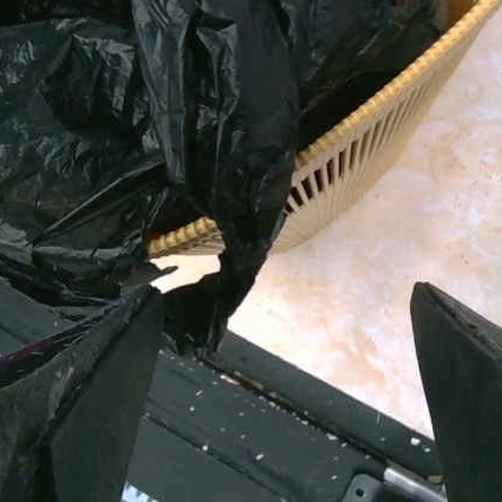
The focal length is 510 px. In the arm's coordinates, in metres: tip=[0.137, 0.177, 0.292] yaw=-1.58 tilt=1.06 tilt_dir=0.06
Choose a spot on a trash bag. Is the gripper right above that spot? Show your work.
Trash bag: pixel (78, 79)
Going straight down, the gripper lands at: (329, 310)
Error right in the image ~ -0.061 m
Error up in the image ~ 0.062 m
Image right, in the arm's axes = (cos(yaw), sin(yaw)) = (cos(-1.58), sin(-1.58)) = (-0.009, -1.000)
Image up, in the arm's axes = (-sin(yaw), cos(yaw)) = (1.000, -0.009)
Move = error right * image right + error up * image up = -0.061 * (-0.009, -1.000) + 0.062 * (1.000, -0.009) = (0.063, 0.060) m
Goal = tip + move = (0.137, 0.177) + (0.063, 0.060) = (0.200, 0.237) m
Distance to move = sqrt(0.063**2 + 0.060**2) = 0.087 m
Lined up (within 0.02 m)? 0.087 >= 0.02, so no
